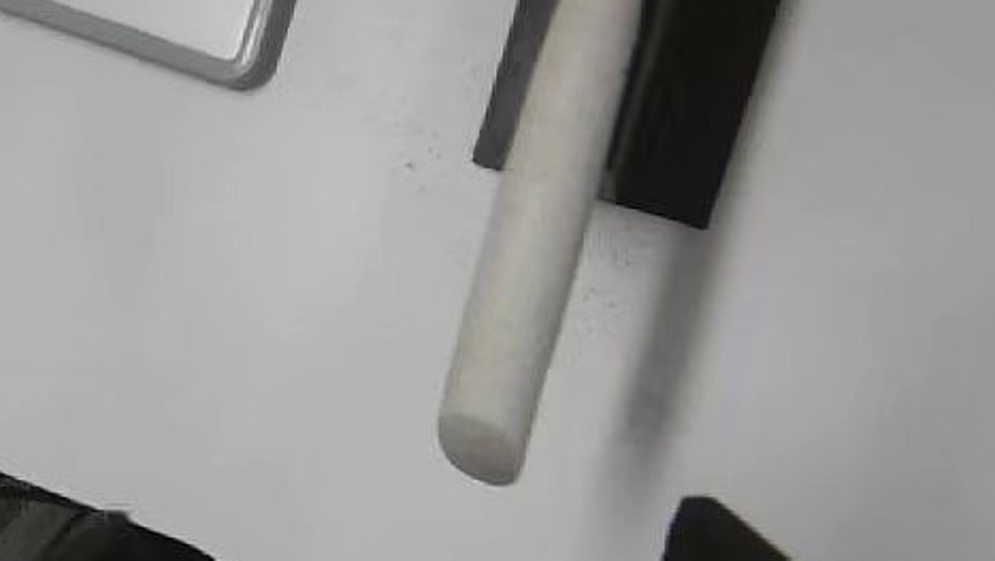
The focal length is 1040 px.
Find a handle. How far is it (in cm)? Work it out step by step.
Position in the image: (555, 167)
Edge pixels: (503, 169), (595, 194)
Apparent span = sqrt((595 - 503)^2 + (194 - 169)^2) = 95 px
Physical span: about 1.9 cm
Distance = focal length * physical span / apparent span = 1040 * 1.9 / 95 = 20.8 cm
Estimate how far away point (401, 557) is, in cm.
36.6
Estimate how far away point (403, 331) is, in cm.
35.8
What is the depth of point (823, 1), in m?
0.33
